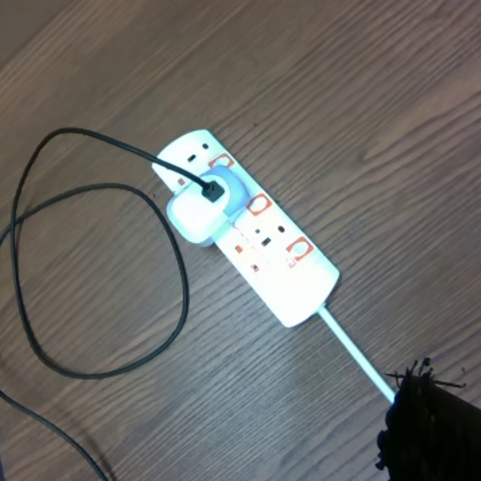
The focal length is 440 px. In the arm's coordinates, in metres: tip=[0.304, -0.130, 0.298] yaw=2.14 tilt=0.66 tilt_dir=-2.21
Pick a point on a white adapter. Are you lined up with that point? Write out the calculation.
White adapter: at (241, 222)
Going straight down, the gripper lands at: (277, 338)
Gap right in the image ≈ -0.028 m
Gap up in the image ≈ 0.102 m
Image right, in the arm's axes = (cos(yaw), sin(yaw)) = (cos(2.14), sin(2.14)) = (-0.539, 0.842)
Image up, in the arm's axes = (-sin(yaw), cos(yaw)) = (-0.842, -0.539)
Move = gap right · image right + gap up · image up = -0.028 · (-0.539, 0.842) + 0.102 · (-0.842, -0.539) = (-0.071, -0.079) m
Goal = tip + move = (0.304, -0.130) + (-0.071, -0.079) = (0.233, -0.209) m
Length of the move = √((-0.071)² + (-0.079)²) = 0.106 m
Lined up (within 0.02 m)? 0.106 ≥ 0.02, so no
